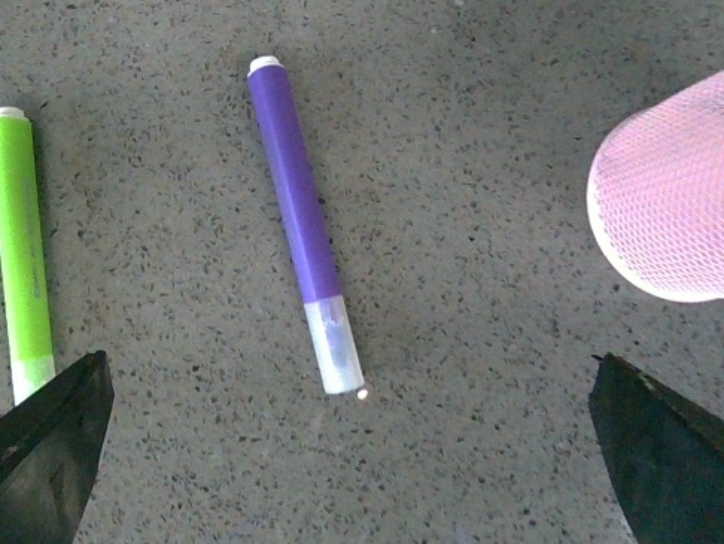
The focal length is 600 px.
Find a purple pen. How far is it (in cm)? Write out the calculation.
Location: (298, 231)
Edge pixels: (263, 58), (346, 392)
Size in the image = sqrt((346 - 263)**2 + (392 - 58)**2) = 344 px
True size ~ 13.2 cm
Distance from the camera = focal length * true size / size in the image = 600 * 13.2 / 344 = 23.0 cm
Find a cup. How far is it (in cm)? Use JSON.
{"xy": [696, 200], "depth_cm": 18.0}
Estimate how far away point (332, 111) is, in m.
0.24
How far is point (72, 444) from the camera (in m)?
0.08
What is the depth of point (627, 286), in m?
0.24
